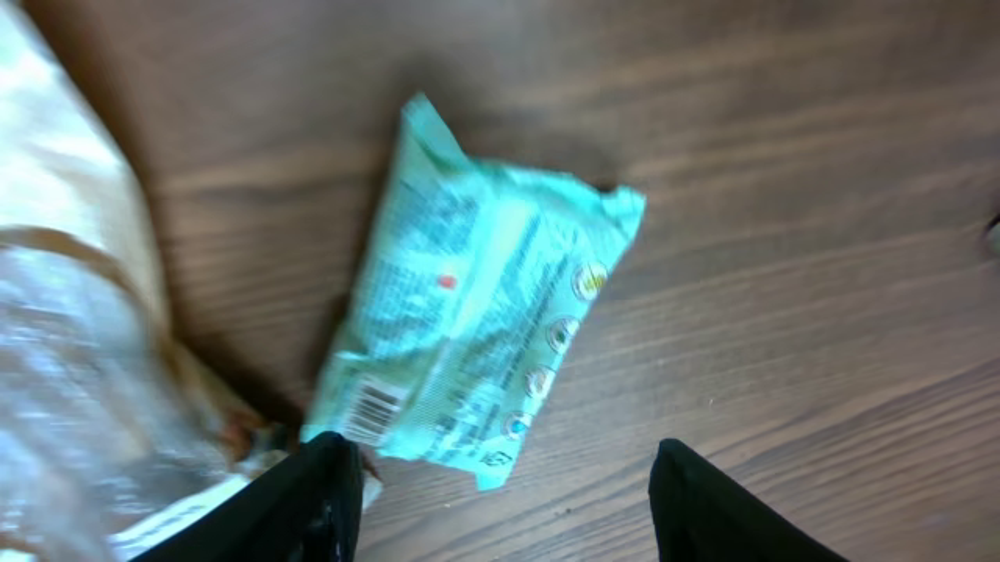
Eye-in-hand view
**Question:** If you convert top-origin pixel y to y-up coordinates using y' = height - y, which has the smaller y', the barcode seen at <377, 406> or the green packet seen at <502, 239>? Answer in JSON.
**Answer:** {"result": "the barcode"}

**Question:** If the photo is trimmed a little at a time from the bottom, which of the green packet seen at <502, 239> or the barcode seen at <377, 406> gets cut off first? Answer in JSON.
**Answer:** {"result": "the barcode"}

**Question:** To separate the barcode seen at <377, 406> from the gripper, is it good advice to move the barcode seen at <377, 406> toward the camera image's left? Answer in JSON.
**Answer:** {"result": "yes"}

